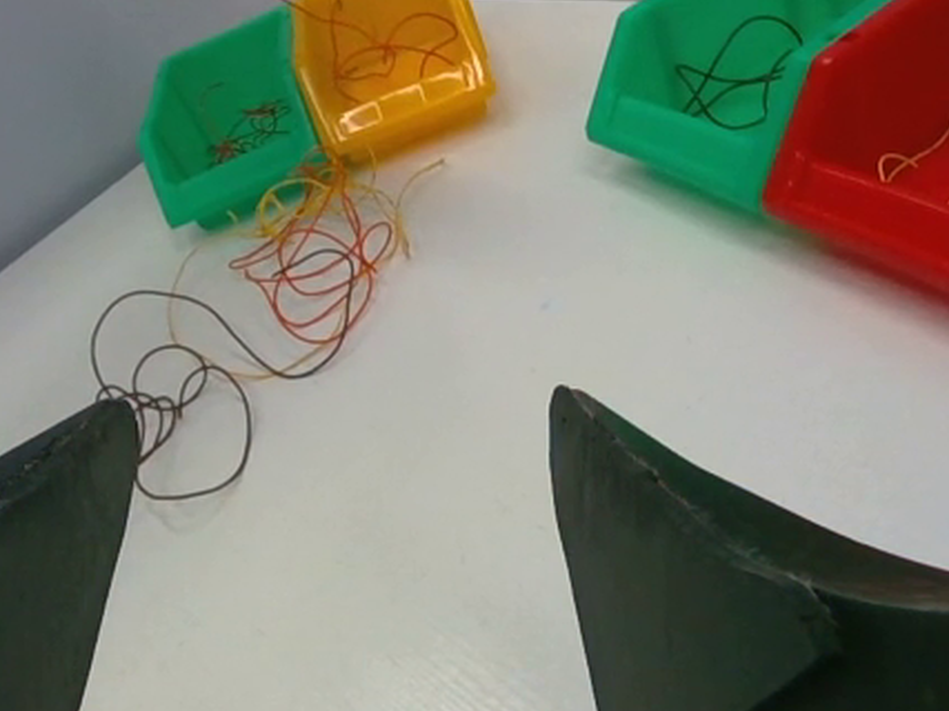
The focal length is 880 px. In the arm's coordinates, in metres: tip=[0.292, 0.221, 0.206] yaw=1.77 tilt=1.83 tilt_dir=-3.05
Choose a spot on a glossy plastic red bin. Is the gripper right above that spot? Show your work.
Glossy plastic red bin: at (887, 85)
Spot straight below the gripper: below the picture
Offset right in the picture ≈ 0.197 m
Offset up in the picture ≈ 0.249 m
Picture right, in the arm's axes = (cos(yaw), sin(yaw)) = (cos(1.77), sin(1.77)) = (-0.198, 0.980)
Picture up, in the arm's axes = (-sin(yaw), cos(yaw)) = (-0.980, -0.198)
Move = offset right * picture right + offset up * picture up = 0.197 * (-0.198, 0.980) + 0.249 * (-0.980, -0.198) = (-0.283, 0.144) m
New position = tip + move = (0.292, 0.221) + (-0.283, 0.144) = (0.009, 0.365) m
Length of the move = sqrt((-0.283)^2 + 0.144^2) = 0.318 m
Lined up (within 0.02 m)? 0.318 >= 0.02, so no
